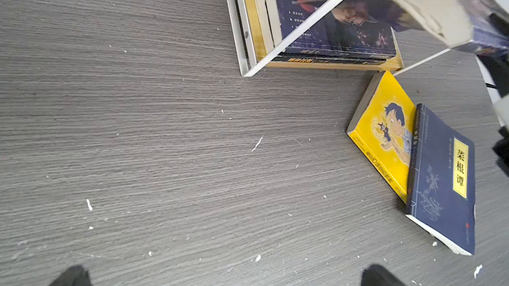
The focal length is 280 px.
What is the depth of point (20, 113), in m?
0.240
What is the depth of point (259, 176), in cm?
32.9
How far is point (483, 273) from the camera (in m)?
0.473
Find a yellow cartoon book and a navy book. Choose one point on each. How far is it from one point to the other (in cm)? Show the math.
Yellow cartoon book: pixel (380, 128), depth ≈ 42.6 cm
Navy book: pixel (442, 161), depth ≈ 45.7 cm
Gap across the image ≈ 12.8 cm
Depth gap = 45.7 − 42.6 = 3.1 cm
Total distance = √(gap across the image² + depth gap²) = √(12.8² + 3.1²) = 13.2 cm
